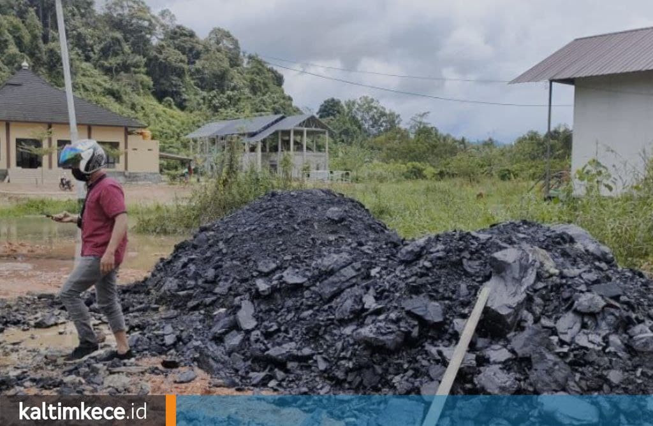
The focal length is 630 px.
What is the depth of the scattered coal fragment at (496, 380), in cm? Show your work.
Edges: (474, 380), (518, 381)
Physical size ≈ 26.7 cm
Apparent size = √((518 − 474)² + (381 − 380)²) = 44 px
Distance = focal length × physical size ÷ apparent size = 630 × 26.7 ÷ 44 = 382.3 cm
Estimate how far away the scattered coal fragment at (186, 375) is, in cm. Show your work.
Edges: (173, 381), (196, 373)
Physical size ≈ 16.3 cm
Apparent size = √((196 − 173)² + (381 − 373)²) = 24 px
Distance = focal length × physical size ÷ apparent size = 630 × 16.3 ÷ 24 = 427.9 cm
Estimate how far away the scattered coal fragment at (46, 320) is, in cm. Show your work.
Edges: (33, 325), (58, 318)
Physical size ≈ 23.8 cm
Apparent size = √((58 − 33)² + (325 − 318)²) = 26 px
Distance = focal length × physical size ÷ apparent size = 630 × 23.8 ÷ 26 = 576.7 cm
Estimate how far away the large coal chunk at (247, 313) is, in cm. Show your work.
Edges: (243, 299), (250, 330)
Physical size ≈ 25.2 cm
Apparent size = √((250 − 243)² + (330 − 299)²) = 32 px
Distance = focal length × physical size ÷ apparent size = 630 × 25.2 ÷ 32 = 496.1 cm
